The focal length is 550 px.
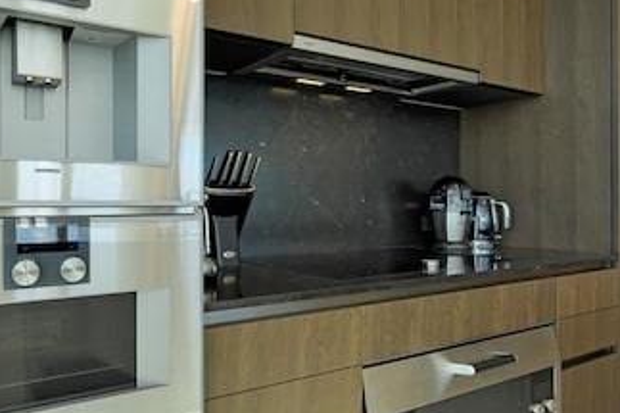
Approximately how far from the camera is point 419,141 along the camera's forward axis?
2645mm

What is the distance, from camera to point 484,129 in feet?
9.09

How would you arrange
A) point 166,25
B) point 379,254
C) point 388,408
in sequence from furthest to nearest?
point 379,254 > point 388,408 > point 166,25

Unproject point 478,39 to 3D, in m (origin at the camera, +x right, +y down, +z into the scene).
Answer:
(0.61, -0.64, 2.26)

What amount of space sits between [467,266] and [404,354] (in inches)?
19.7

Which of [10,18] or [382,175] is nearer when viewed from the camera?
[10,18]

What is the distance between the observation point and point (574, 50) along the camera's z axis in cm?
250

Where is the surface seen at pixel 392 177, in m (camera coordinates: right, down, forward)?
(0.33, -0.13, 2.51)

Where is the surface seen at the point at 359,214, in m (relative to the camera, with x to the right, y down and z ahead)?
(0.18, 0.03, 2.36)

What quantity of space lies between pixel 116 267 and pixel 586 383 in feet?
6.24

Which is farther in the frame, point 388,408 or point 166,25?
point 388,408

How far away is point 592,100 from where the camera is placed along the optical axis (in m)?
2.45

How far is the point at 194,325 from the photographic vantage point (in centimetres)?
102

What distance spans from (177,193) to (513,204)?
2.03 metres

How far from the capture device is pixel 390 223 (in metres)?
2.49

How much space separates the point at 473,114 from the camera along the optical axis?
9.26ft

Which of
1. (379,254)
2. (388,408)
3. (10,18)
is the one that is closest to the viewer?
(10,18)

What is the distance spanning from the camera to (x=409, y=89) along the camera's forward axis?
2.40 metres

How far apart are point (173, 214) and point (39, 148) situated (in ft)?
0.87

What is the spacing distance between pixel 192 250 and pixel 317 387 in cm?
48

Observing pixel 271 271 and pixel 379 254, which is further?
pixel 379 254

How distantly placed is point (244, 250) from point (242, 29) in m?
0.78

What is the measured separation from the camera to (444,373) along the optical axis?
1626 millimetres
